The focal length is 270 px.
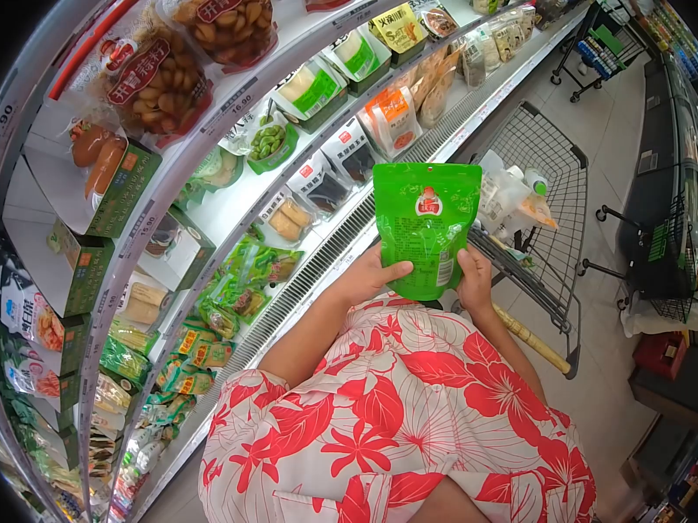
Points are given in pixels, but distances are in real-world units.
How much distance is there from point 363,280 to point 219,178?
16.12 inches

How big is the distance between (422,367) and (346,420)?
11.9cm

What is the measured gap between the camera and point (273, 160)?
556 mm

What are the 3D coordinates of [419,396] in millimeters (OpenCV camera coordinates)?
(65, 127, 224)

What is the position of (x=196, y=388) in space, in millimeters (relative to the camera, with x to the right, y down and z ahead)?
(-645, 518, 899)

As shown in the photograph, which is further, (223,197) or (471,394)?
(223,197)

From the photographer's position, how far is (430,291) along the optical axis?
0.399 metres

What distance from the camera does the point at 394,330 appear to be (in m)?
0.356

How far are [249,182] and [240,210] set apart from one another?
70 millimetres

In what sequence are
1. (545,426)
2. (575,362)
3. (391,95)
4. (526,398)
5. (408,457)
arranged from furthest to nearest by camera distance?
(391,95) > (575,362) > (526,398) > (545,426) > (408,457)

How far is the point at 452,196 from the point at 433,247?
0.254 feet

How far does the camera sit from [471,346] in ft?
1.049

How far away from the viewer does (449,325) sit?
369 mm

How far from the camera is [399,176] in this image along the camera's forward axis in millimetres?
333

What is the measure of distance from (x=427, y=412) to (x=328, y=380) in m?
0.104

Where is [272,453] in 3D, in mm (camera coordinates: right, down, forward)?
(-68, 161, 178)

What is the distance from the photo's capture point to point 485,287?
37.0cm

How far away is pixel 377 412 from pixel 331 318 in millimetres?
206

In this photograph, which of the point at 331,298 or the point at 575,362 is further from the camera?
the point at 575,362

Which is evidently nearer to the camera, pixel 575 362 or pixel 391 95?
pixel 575 362

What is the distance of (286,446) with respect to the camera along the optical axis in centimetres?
18.0

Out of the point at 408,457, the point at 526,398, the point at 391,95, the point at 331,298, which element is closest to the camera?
the point at 408,457

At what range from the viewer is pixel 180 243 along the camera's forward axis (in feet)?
1.936
